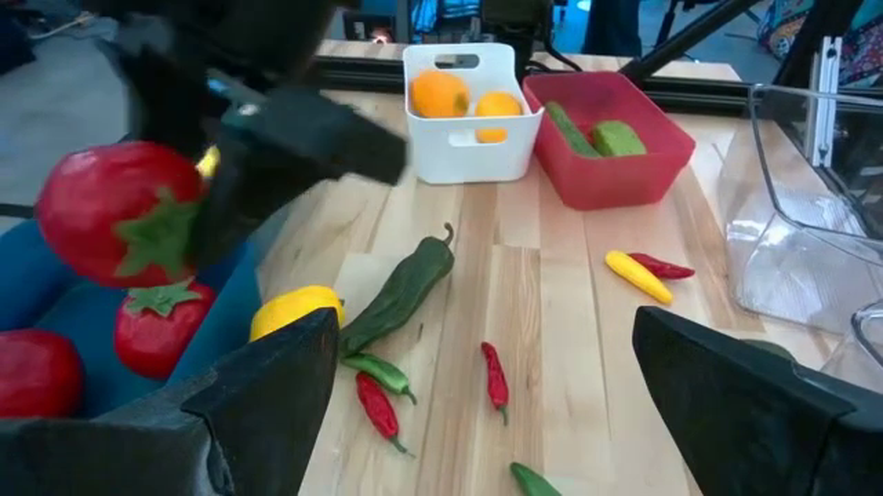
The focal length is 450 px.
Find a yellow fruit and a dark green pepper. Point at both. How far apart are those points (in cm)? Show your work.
Yellow fruit: pixel (293, 305), depth ≈ 31.0 cm
Dark green pepper: pixel (428, 263), depth ≈ 36.0 cm
Gap in the image plane ≈ 9.6 cm
Depth gap = 36.0 - 31.0 = 5.0 cm
Distance = √(gap in the image plane² + depth gap²) = √(9.6² + 5.0²) = 10.8 cm
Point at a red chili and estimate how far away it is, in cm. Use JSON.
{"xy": [498, 390], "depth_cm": 30.3}
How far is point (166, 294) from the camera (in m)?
0.289
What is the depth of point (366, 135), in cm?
15.9
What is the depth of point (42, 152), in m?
2.093
